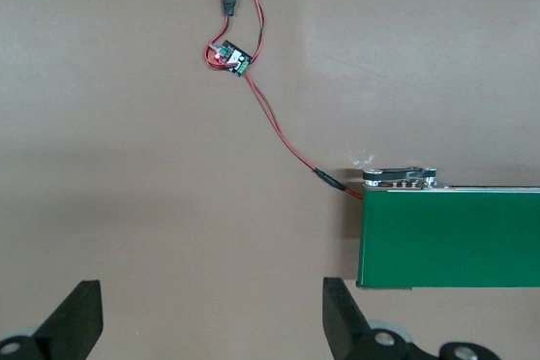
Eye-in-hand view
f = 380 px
From the hand camera's perspective, the small circuit board @ x=229, y=54 is offset from the gripper centerline by 16.3 cm up.
The forward distance from the fingertips along the gripper's axis to the small circuit board @ x=229, y=54 is 41.6 cm.
